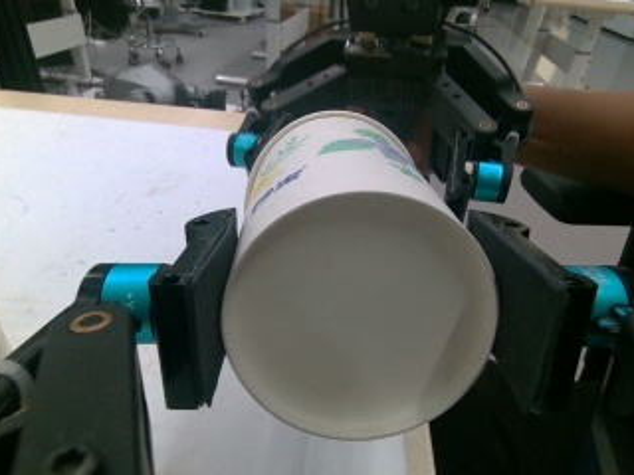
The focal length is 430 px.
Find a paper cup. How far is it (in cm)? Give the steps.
Position in the image: (361, 301)
Edges: (236, 253), (495, 307)
Size in pixels = √((495 - 236)² + (307 - 253)²) = 265 px
Physical size ≈ 5.2 cm
Distance = focal length × physical size / size in pixels = 430 × 5.2 / 265 = 8.4 cm
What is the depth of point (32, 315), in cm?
26.6
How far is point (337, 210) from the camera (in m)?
0.077
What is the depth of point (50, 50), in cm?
216.4
